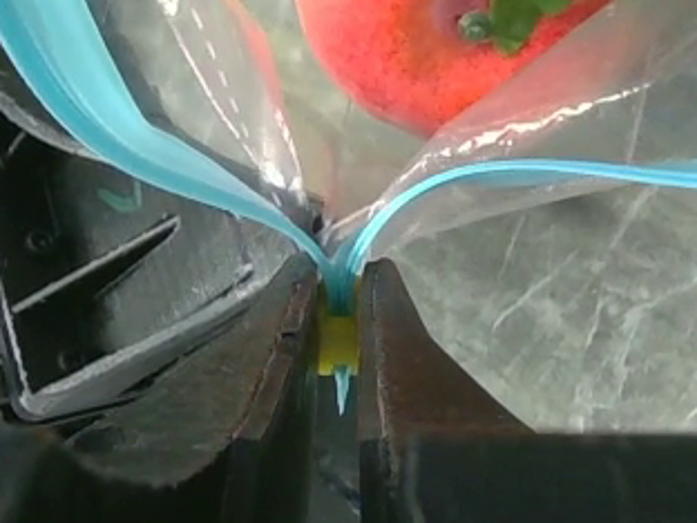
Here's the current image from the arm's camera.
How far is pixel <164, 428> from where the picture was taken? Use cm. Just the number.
8.0

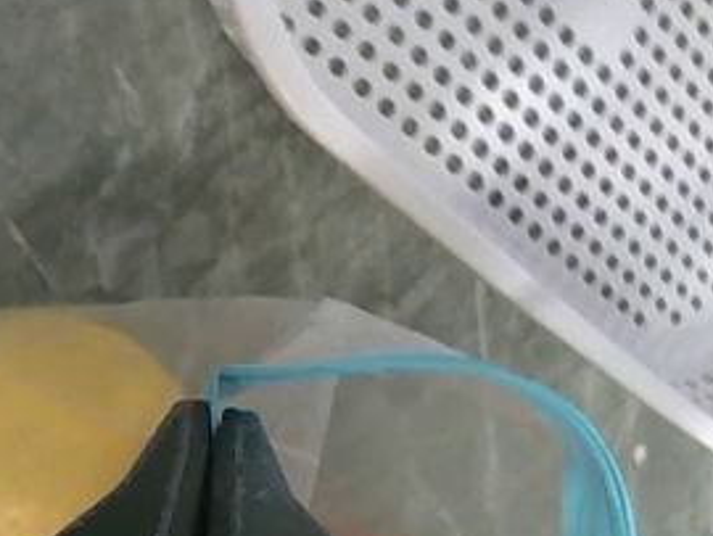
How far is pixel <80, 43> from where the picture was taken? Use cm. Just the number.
30.9

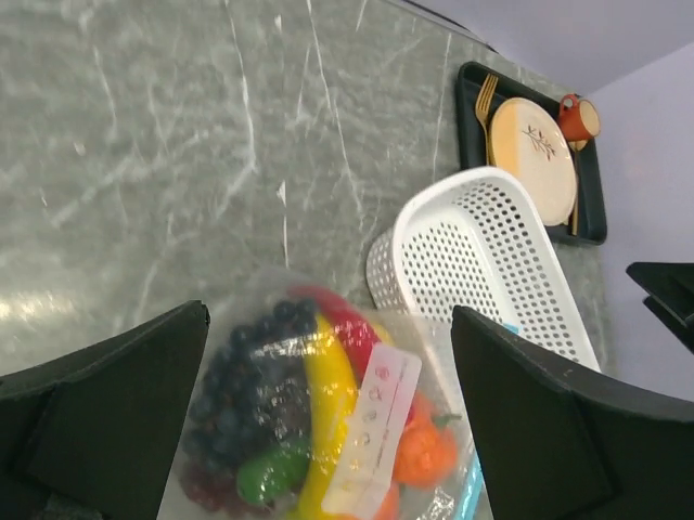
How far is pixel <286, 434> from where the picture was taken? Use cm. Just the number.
28.7

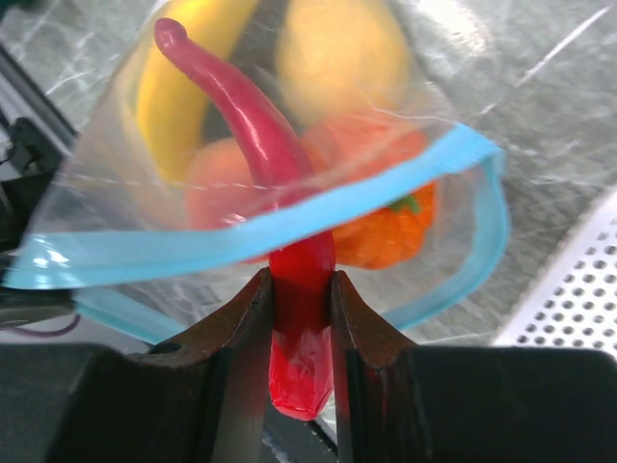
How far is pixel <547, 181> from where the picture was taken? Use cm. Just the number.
25.7

